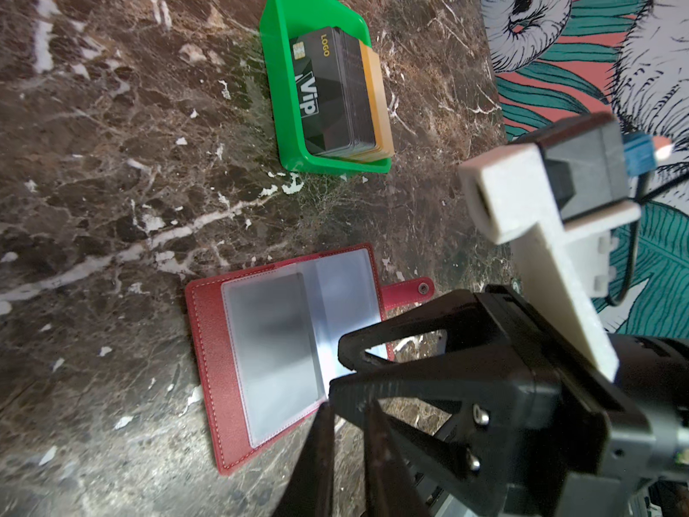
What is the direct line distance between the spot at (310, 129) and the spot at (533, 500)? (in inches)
Best guess: 9.0 inches.
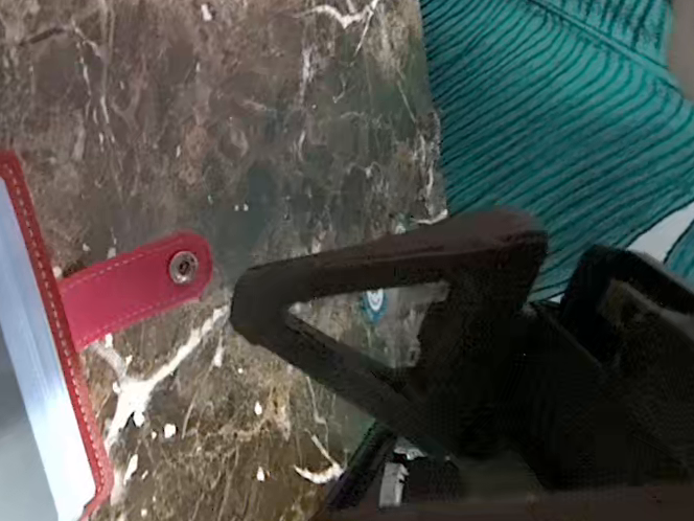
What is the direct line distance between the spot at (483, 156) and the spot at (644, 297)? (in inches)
Best guess: 19.2 inches.
